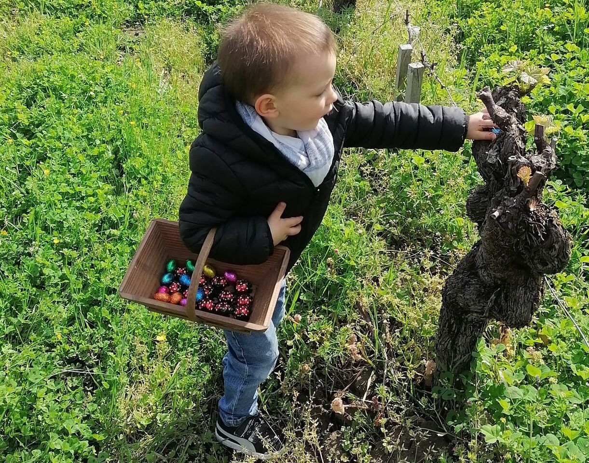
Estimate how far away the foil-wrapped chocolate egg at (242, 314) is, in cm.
218.2
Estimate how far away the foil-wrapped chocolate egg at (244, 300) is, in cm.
223.0
